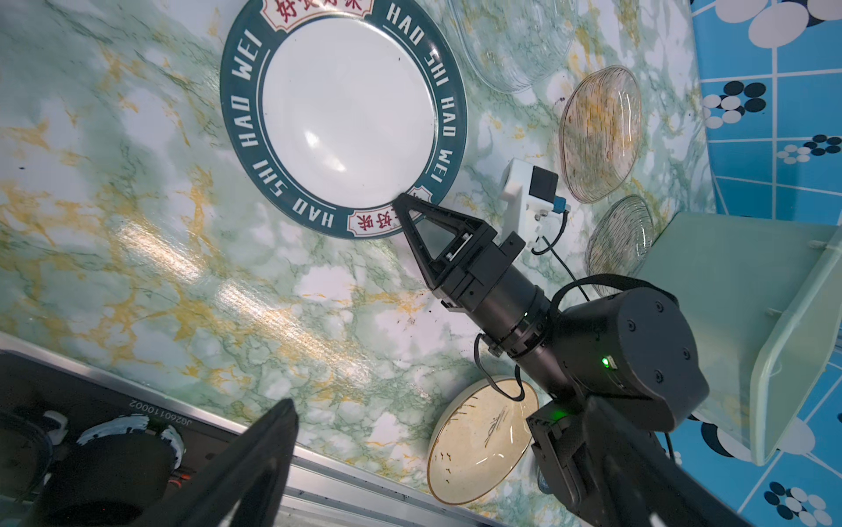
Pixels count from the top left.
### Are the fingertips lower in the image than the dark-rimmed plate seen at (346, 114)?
Yes.

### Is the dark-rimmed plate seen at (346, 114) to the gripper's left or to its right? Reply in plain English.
Left!

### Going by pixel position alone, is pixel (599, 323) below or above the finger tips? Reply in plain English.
In the picture, pixel (599, 323) is above the finger tips.

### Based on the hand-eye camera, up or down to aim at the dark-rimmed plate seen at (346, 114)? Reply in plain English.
Direction: up.

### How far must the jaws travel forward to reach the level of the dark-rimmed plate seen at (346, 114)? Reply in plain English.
Looks like 200mm.

